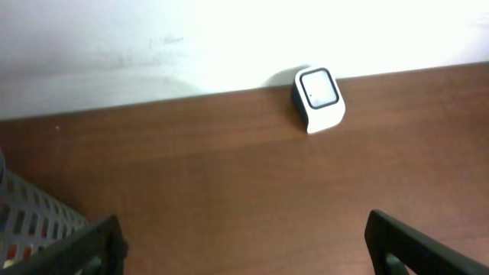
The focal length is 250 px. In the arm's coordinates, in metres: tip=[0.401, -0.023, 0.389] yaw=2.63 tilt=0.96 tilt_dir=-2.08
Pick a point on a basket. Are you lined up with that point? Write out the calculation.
Basket: at (38, 220)
Going straight down, the gripper lands at: (242, 263)
Offset right in the image ≈ -0.253 m
Offset up in the image ≈ 0.038 m
Image right, in the arm's axes = (cos(yaw), sin(yaw)) = (cos(2.63), sin(2.63)) = (-0.872, 0.490)
Image up, in the arm's axes = (-sin(yaw), cos(yaw)) = (-0.490, -0.872)
Move = offset right · image right + offset up · image up = -0.253 · (-0.872, 0.490) + 0.038 · (-0.490, -0.872) = (0.202, -0.157) m
New position = tip + move = (0.401, -0.023) + (0.202, -0.157) = (0.603, -0.180) m
Length of the move = √(0.202² + (-0.157)²) = 0.256 m
Lined up (within 0.02 m)? 0.256 ≥ 0.02, so no
